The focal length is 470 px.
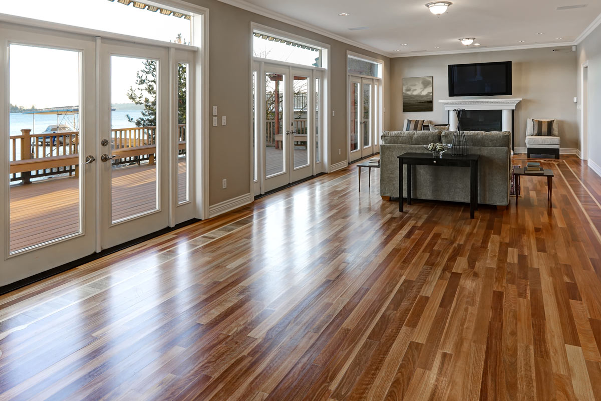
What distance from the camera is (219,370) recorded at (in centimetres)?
219

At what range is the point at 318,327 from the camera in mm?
2631

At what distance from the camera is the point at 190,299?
3018mm

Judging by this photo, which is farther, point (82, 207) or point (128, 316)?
point (82, 207)

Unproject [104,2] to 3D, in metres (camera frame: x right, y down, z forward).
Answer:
(-1.62, -1.64, 3.94)

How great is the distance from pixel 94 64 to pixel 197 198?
187cm

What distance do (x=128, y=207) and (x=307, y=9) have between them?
12.1 ft

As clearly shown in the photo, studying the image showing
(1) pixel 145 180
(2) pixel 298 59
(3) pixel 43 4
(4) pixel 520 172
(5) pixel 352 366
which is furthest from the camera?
(2) pixel 298 59

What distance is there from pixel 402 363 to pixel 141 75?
344cm

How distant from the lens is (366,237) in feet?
14.8

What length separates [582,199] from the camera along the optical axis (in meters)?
6.08

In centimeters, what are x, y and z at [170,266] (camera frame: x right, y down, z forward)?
(-101, 51, 369)

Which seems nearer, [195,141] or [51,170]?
[51,170]

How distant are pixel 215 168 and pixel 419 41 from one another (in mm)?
6410

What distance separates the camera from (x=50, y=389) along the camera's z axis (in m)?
2.04

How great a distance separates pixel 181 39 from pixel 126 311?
10.1 ft

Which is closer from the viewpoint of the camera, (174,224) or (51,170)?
(51,170)

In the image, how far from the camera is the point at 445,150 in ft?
17.7

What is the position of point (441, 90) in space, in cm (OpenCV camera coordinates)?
(365, -282, 1225)

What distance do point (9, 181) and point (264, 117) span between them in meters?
3.90

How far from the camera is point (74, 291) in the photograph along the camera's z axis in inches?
124

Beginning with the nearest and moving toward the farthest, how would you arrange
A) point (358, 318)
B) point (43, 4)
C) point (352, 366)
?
point (352, 366) → point (358, 318) → point (43, 4)

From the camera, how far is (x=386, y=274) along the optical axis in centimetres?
349
